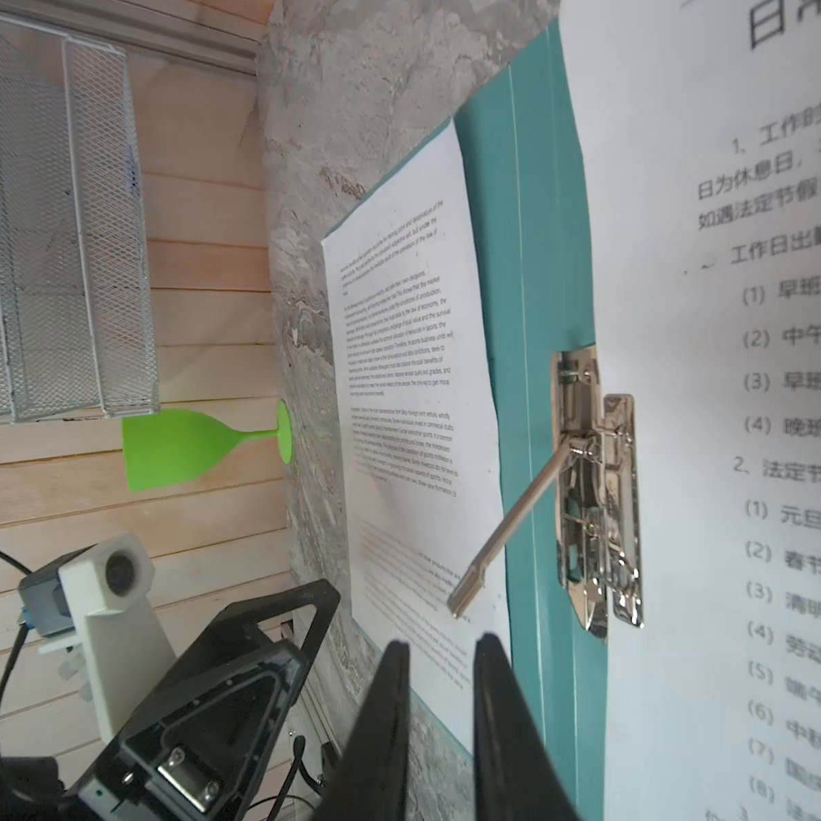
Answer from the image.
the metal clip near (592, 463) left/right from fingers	6 centimetres right
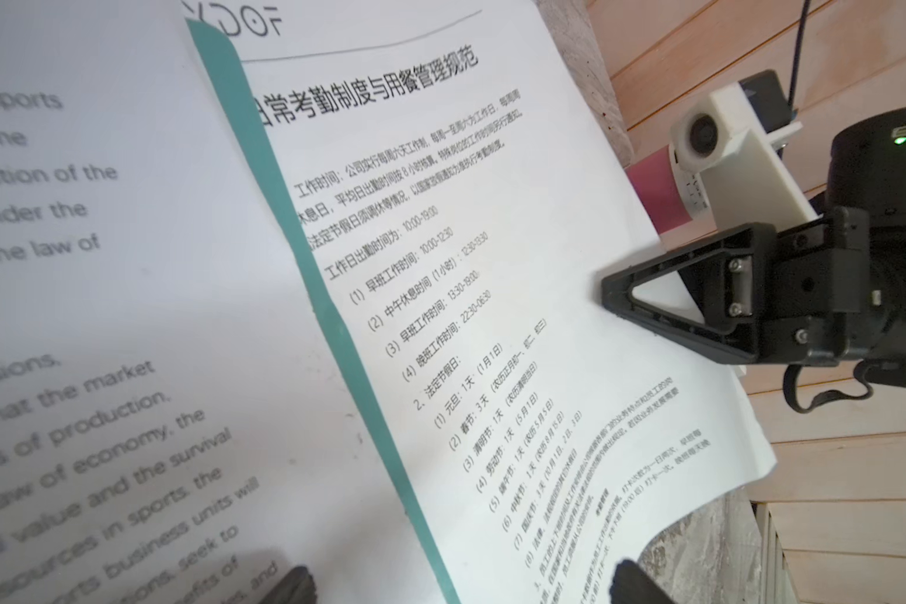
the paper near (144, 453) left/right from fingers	6 centimetres left
